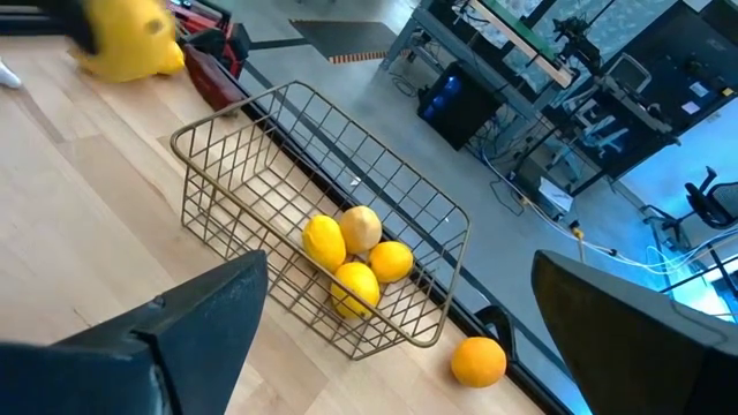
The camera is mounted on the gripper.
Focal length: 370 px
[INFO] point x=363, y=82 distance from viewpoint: 3.0 m
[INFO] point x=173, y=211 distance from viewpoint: 0.4 m
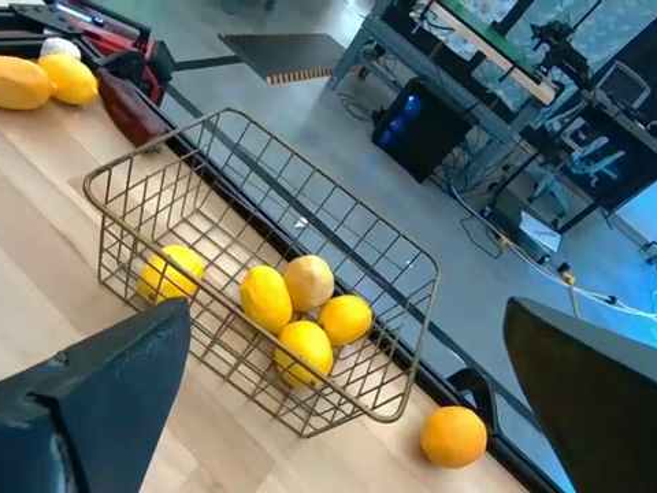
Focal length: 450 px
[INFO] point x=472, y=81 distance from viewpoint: 3.1 m
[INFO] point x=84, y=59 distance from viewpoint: 0.6 m
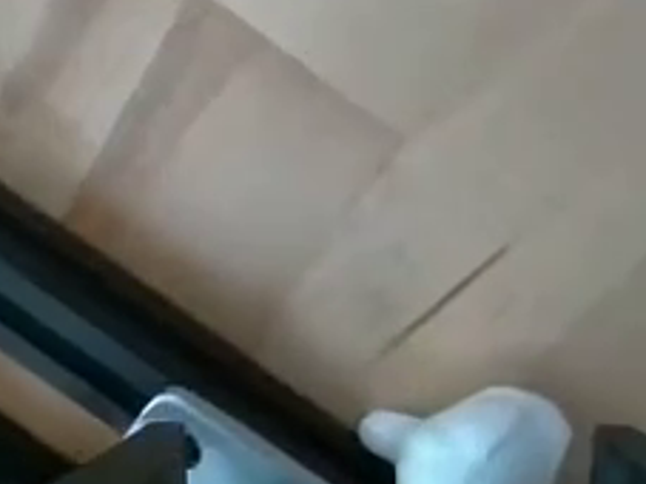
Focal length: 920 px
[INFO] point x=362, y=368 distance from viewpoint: 0.2 m
